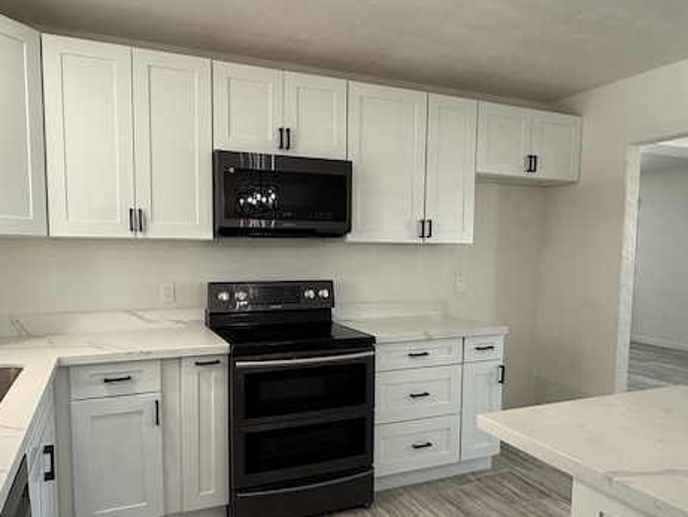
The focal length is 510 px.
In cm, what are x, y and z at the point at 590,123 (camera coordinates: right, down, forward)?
(169, -91, 363)

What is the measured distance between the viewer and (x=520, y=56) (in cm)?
301

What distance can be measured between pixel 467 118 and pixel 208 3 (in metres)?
1.66

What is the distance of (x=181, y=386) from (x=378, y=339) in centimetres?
102

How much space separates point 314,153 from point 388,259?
0.95m

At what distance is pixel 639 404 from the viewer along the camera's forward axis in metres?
1.53

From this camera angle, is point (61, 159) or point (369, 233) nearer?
point (61, 159)

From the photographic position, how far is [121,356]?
84.0 inches

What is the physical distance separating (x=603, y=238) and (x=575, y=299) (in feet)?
1.56

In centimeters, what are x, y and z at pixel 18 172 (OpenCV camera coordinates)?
(-139, -36, 217)

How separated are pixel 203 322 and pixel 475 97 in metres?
2.42

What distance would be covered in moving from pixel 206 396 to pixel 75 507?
703 mm

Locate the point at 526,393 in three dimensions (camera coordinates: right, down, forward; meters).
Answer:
(1.42, 1.06, 3.94)

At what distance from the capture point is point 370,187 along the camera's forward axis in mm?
2987

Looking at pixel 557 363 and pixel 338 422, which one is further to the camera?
pixel 557 363

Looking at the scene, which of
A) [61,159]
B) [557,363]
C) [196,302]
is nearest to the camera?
[61,159]

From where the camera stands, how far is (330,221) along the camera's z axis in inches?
110

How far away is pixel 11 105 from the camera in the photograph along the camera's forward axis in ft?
7.03

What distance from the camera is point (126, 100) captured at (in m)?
2.43

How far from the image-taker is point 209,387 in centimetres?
233

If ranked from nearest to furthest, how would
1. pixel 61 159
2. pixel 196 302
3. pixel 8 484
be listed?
pixel 8 484, pixel 61 159, pixel 196 302

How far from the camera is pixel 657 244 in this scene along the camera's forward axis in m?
7.38

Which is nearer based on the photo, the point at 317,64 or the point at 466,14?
the point at 466,14
